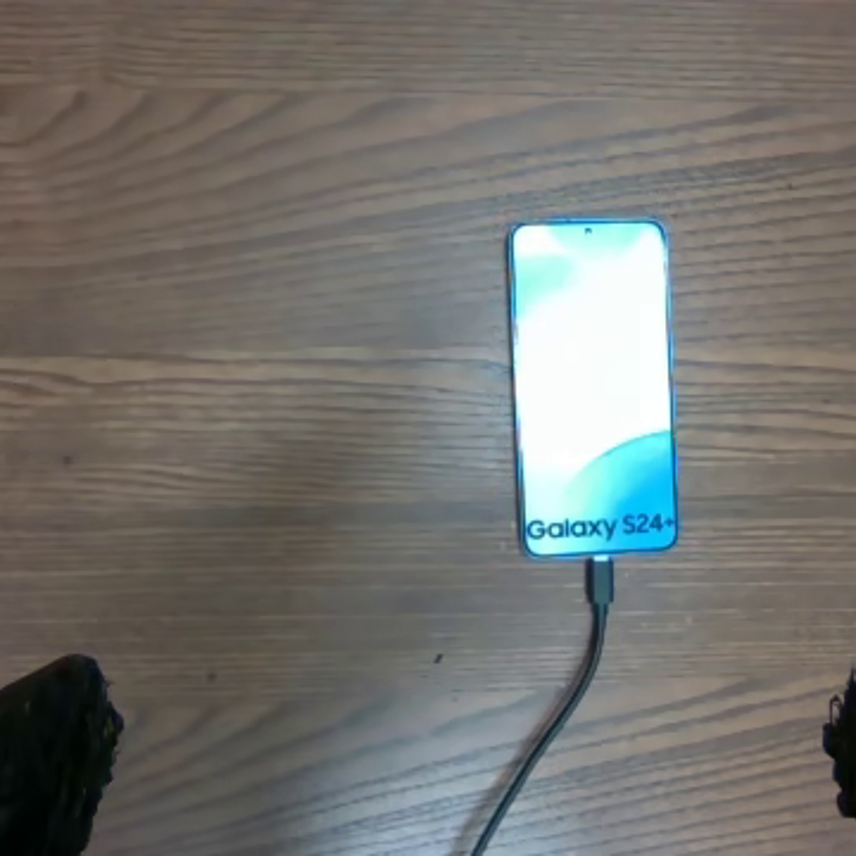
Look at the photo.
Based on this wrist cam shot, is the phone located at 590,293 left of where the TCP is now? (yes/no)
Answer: No
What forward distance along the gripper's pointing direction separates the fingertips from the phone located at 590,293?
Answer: 28.3 centimetres in the pointing direction.
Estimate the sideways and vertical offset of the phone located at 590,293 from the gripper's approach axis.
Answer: Shift 4.7 centimetres to the right and 3.0 centimetres down.
